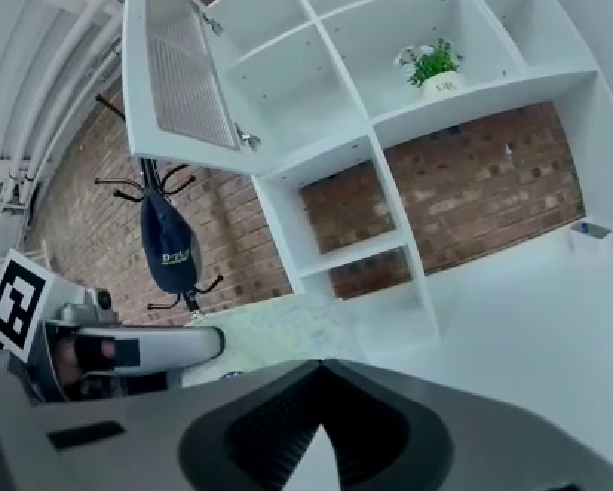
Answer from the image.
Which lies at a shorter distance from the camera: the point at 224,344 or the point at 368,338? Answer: The point at 224,344.
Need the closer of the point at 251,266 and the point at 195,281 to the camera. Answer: The point at 195,281.
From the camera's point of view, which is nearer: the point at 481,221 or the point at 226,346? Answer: The point at 226,346.
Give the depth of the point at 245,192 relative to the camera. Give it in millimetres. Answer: 881 mm.
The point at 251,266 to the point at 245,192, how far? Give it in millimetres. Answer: 302 mm.
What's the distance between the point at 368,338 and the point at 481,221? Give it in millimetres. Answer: 551 mm.
